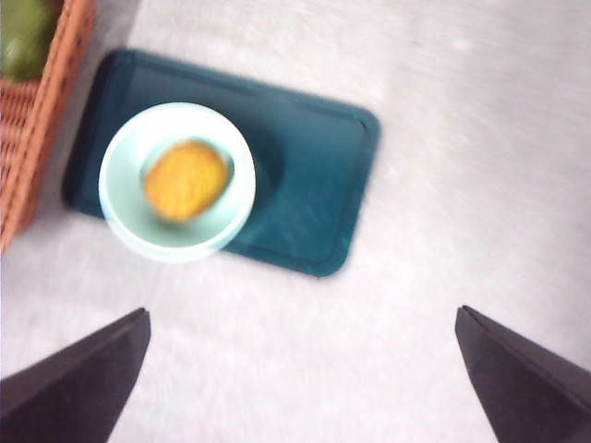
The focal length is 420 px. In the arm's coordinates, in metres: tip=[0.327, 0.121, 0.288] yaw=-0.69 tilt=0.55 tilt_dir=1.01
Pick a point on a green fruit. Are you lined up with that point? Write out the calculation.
Green fruit: at (30, 20)
Going straight down, the gripper lands at: (322, 301)
Gap right in the image ≈ -0.235 m
Gap up in the image ≈ 0.219 m
Image right, in the arm's axes = (cos(yaw), sin(yaw)) = (cos(-0.69), sin(-0.69)) = (0.771, -0.637)
Image up, in the arm's axes = (-sin(yaw), cos(yaw)) = (0.637, 0.771)
Move = gap right × image right + gap up × image up = -0.235 × (0.771, -0.637) + 0.219 × (0.637, 0.771) = (-0.042, 0.319) m
Target = tip + move = (0.327, 0.121) + (-0.042, 0.319) = (0.285, 0.440) m
Length of the move = √((-0.042)² + 0.319²) = 0.322 m
Lined up (within 0.02 m)? 0.322 ≥ 0.02, so no
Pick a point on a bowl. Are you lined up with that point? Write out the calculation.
Bowl: at (152, 131)
Going straight down, the gripper lands at: (322, 301)
Gap right in the image ≈ -0.138 m
Gap up in the image ≈ 0.136 m
Image right, in the arm's axes = (cos(yaw), sin(yaw)) = (cos(-0.69), sin(-0.69)) = (0.771, -0.637)
Image up, in the arm's axes = (-sin(yaw), cos(yaw)) = (0.637, 0.771)
Move = gap right × image right + gap up × image up = -0.138 × (0.771, -0.637) + 0.136 × (0.637, 0.771) = (-0.020, 0.193) m
Target = tip + move = (0.327, 0.121) + (-0.020, 0.193) = (0.307, 0.314) m
Length of the move = √((-0.020)² + 0.193²) = 0.194 m
Lined up (within 0.02 m)? 0.194 ≥ 0.02, so no
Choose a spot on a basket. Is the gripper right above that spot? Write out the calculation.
Basket: at (30, 149)
Going straight down, the gripper lands at: (322, 301)
Gap right in the image ≈ -0.228 m
Gap up in the image ≈ 0.115 m
Image right, in the arm's axes = (cos(yaw), sin(yaw)) = (cos(-0.69), sin(-0.69)) = (0.771, -0.637)
Image up, in the arm's axes = (-sin(yaw), cos(yaw)) = (0.637, 0.771)
Move = gap right × image right + gap up × image up = -0.228 × (0.771, -0.637) + 0.115 × (0.637, 0.771) = (-0.103, 0.234) m
Target = tip + move = (0.327, 0.121) + (-0.103, 0.234) = (0.224, 0.355) m
Length of the move = √((-0.103)² + 0.234²) = 0.256 m
Lined up (within 0.02 m)? 0.256 ≥ 0.02, so no
